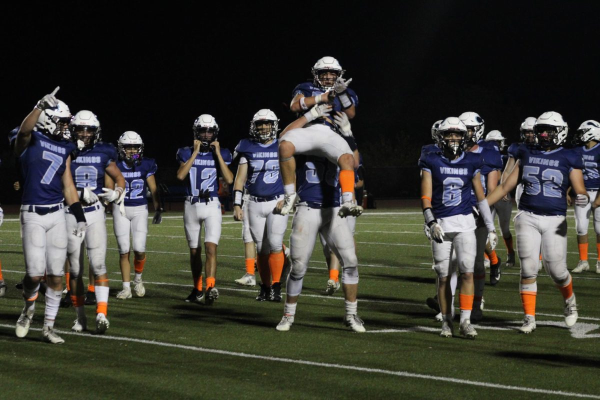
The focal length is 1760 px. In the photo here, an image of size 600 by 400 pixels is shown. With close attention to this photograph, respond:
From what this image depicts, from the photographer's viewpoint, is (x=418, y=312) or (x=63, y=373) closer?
(x=63, y=373)

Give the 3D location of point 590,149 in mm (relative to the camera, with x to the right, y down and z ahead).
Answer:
(3916, -677, 23672)

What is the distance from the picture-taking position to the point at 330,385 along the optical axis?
10555 mm

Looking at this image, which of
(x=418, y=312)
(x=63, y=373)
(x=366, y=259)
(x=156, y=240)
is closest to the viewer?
(x=63, y=373)

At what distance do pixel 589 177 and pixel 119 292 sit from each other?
811cm

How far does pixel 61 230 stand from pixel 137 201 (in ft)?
18.7

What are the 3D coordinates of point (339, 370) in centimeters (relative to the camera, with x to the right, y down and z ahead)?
(26, 110, 1141)

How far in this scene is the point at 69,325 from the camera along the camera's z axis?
14.7m

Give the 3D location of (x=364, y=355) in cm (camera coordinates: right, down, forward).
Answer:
(45, 109, 1238)

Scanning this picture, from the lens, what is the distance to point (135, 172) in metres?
18.9

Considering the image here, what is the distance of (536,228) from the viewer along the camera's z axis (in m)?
14.3

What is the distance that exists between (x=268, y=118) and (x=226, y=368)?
7.51 metres

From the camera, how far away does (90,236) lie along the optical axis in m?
14.0

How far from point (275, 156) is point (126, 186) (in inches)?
63.1

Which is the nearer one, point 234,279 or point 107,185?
point 107,185

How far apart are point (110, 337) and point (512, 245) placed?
37.8 ft

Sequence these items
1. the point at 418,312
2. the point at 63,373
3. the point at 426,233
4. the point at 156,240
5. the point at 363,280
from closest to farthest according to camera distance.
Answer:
the point at 63,373, the point at 426,233, the point at 418,312, the point at 363,280, the point at 156,240

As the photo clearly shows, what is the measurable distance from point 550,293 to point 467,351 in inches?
250

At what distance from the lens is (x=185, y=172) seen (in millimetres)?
18047

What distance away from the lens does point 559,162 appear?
1434 cm

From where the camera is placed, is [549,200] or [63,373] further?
[549,200]

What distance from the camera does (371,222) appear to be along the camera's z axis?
141ft

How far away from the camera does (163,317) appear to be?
1570cm
